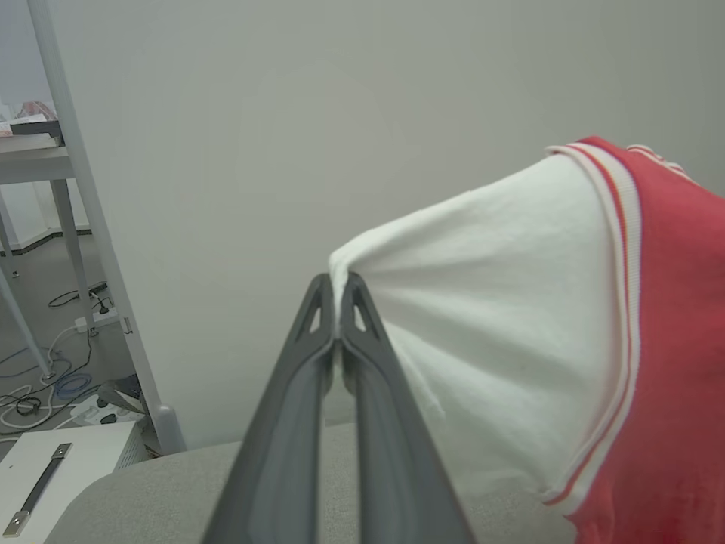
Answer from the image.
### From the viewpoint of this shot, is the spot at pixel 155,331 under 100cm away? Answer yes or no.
Yes

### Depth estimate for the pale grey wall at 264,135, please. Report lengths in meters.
About 0.552m

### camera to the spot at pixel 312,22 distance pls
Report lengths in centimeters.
About 49.9cm

